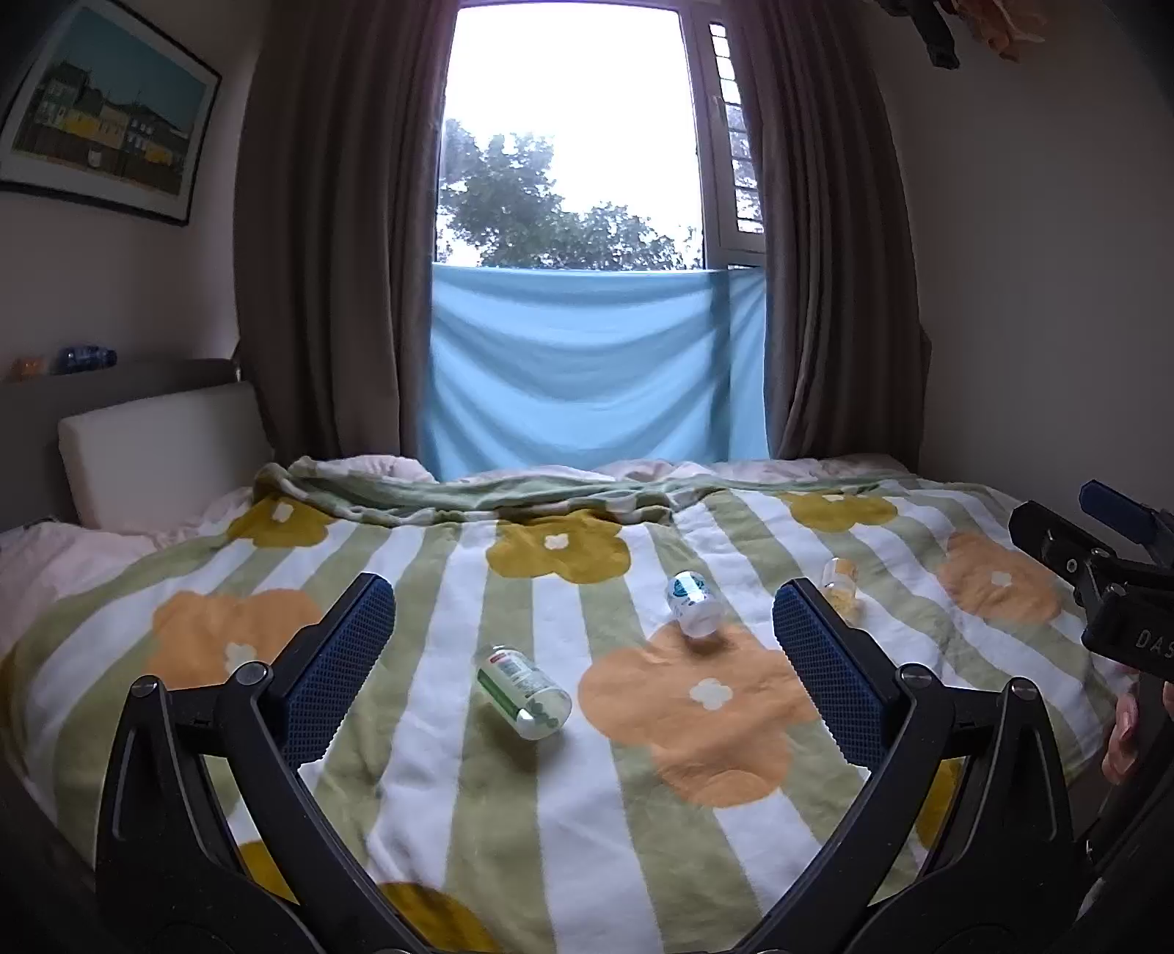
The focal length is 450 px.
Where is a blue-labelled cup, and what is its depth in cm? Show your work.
Position in the image: (694, 604)
Opposite edges: (673, 618), (712, 593)
Apparent span = sqrt((712 - 673)^2 + (618 - 593)^2) = 46 px
True span ≈ 5.7 cm
Depth = focal length * true span / apparent span = 450 * 5.7 / 46 = 55.8 cm
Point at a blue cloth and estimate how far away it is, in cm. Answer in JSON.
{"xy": [595, 368], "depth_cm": 133.6}
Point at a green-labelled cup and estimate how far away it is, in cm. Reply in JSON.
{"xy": [525, 690], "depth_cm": 36.8}
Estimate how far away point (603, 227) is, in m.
1.291
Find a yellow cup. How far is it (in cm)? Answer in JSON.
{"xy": [841, 580], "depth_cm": 53.4}
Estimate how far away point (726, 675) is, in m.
0.450
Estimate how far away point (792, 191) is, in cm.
110.6
